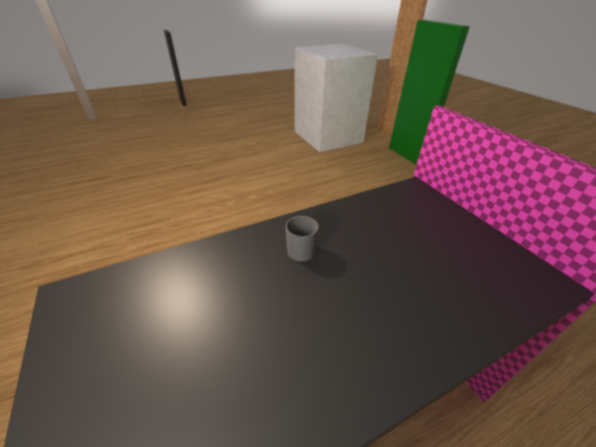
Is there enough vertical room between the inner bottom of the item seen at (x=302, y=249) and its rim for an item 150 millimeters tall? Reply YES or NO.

NO.

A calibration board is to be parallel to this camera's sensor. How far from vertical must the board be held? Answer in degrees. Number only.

40

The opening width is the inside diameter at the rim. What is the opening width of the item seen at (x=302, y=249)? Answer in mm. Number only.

76

